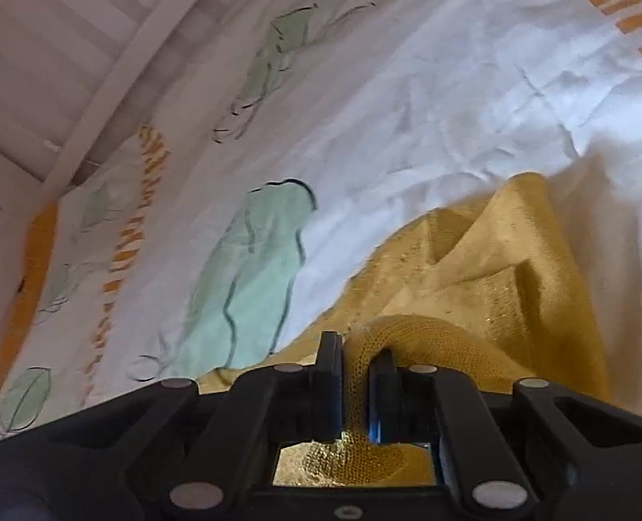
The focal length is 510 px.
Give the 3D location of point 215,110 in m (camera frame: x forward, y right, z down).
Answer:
(0.931, -0.202, -0.281)

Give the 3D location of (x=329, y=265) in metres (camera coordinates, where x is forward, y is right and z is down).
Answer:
(0.331, 0.006, 0.003)

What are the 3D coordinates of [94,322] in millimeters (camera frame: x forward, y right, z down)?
(830, -395, 111)

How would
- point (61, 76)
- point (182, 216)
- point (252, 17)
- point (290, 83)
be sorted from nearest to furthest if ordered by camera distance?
point (290, 83), point (182, 216), point (252, 17), point (61, 76)

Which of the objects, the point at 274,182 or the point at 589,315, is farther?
the point at 274,182

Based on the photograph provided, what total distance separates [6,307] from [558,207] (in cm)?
124.7

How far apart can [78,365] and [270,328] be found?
1.898 feet

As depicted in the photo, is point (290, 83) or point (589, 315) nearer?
point (589, 315)

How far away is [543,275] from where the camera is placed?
0.589ft

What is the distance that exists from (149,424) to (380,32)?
455mm

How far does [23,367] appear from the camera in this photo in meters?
0.812

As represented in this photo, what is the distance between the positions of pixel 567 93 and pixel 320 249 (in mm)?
191

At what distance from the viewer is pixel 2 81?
110.1 cm

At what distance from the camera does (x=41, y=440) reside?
0.066 m

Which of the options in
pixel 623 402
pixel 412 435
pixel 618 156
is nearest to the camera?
pixel 412 435

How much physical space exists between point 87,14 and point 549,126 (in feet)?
3.644

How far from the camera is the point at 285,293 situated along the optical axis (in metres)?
0.366

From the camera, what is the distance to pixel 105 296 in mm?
849

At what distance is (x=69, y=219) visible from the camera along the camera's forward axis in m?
1.147

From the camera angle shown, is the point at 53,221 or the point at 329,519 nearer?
the point at 329,519

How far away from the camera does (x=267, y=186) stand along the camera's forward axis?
506mm

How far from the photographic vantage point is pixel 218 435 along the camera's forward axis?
0.072m

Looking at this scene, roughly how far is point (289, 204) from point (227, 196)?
0.583ft
